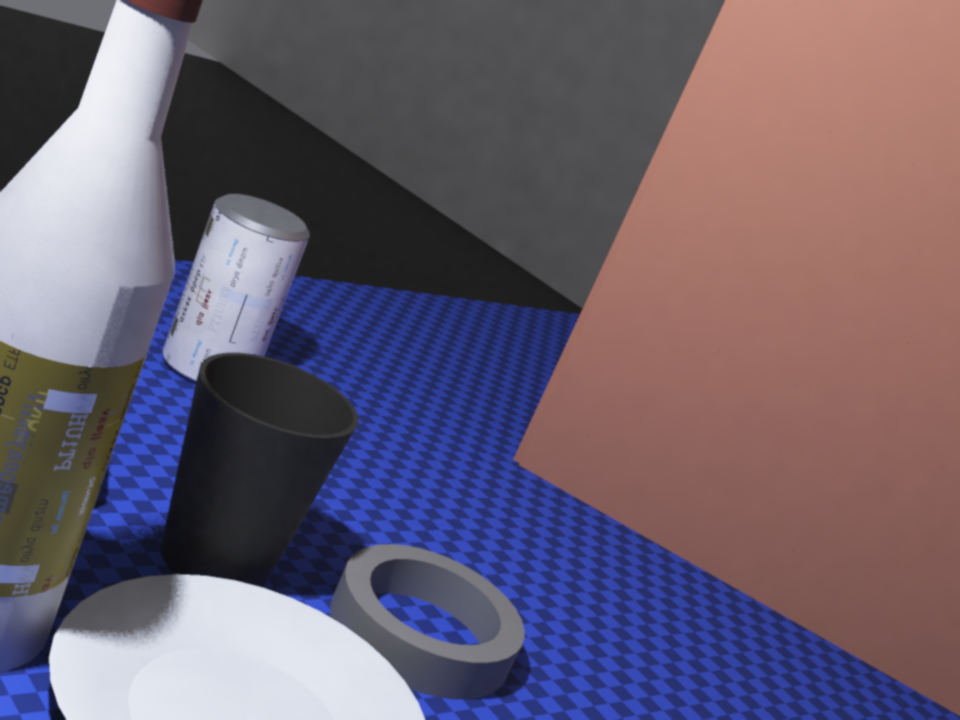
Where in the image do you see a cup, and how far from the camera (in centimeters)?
(251,465), 64.5 centimeters

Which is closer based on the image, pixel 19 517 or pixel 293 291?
pixel 19 517

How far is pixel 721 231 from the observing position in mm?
907

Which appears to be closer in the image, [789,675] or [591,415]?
[789,675]

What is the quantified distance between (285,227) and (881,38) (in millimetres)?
404

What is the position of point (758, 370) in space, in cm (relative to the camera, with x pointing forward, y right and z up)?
(91.4, 19.2, -0.7)

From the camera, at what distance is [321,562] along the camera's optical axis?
2.465ft

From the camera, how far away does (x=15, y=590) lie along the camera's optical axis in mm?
546

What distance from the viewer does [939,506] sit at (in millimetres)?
885

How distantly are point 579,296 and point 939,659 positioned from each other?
3643 mm

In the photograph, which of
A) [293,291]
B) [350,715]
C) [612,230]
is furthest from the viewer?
[612,230]

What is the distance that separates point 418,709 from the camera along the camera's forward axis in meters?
0.626

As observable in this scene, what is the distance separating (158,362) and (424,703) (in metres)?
0.350

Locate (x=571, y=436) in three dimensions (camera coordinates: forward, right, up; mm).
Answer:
(974, 67, -56)

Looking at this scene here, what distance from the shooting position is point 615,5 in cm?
443.5

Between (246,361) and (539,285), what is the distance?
152.73 inches

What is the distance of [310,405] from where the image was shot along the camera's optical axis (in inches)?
28.09

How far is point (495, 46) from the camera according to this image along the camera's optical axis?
15.674 ft
